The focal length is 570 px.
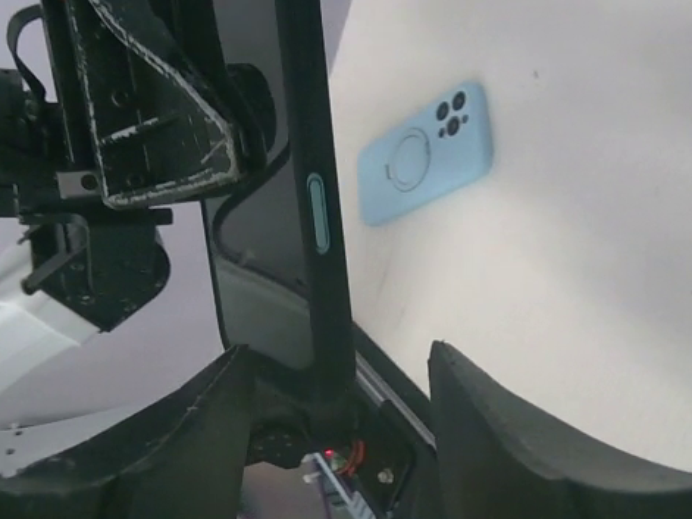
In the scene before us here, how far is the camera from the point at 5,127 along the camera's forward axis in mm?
264

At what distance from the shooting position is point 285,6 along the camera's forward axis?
141 mm

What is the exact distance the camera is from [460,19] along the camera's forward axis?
0.492 meters

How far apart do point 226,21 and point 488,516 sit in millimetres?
150

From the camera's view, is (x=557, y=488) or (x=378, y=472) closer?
(x=557, y=488)

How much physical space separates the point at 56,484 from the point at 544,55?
16.99 inches

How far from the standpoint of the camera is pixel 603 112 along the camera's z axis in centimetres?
37.5

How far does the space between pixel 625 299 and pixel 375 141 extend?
29.4 cm

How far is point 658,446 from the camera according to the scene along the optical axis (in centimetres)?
32.6

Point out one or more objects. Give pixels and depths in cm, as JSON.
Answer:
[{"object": "phone", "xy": [428, 156], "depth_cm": 49.5}]

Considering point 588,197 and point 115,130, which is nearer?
point 115,130

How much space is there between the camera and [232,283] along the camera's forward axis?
18.7cm

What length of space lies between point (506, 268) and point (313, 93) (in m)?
0.318

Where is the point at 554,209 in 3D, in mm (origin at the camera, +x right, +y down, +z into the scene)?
(145, -34, 399)

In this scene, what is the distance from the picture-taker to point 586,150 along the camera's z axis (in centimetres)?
38.2

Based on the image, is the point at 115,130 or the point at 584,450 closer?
the point at 584,450

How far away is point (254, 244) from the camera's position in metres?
0.169

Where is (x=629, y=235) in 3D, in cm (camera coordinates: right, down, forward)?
(17.5, -1.4, 35.2)
